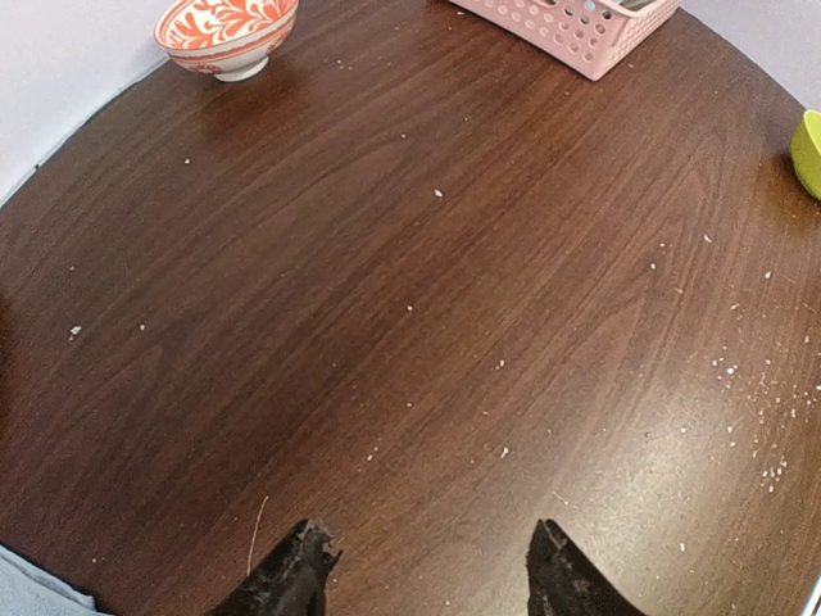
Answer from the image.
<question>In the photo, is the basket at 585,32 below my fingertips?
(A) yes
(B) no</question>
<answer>B</answer>
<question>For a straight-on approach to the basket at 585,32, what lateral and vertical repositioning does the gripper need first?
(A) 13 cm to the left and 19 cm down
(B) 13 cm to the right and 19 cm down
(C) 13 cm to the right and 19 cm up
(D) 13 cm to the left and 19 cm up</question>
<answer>C</answer>
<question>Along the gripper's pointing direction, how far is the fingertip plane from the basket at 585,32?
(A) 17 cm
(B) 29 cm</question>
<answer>B</answer>
